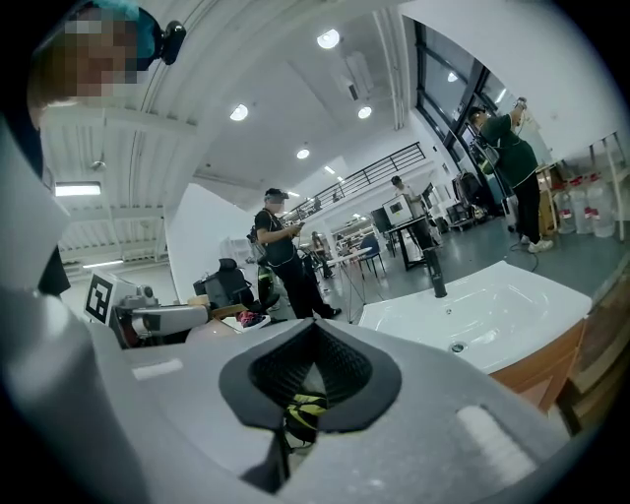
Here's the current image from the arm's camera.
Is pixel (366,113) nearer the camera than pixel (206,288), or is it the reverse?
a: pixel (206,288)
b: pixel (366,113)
a: pixel (206,288)
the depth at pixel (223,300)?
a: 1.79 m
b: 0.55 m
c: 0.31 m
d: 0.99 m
a: 1.79 m
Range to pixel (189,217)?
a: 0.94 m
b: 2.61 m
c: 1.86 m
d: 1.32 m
b: 2.61 m
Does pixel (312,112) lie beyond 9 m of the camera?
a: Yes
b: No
b: No
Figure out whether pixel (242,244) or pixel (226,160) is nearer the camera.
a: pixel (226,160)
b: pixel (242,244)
b: pixel (242,244)
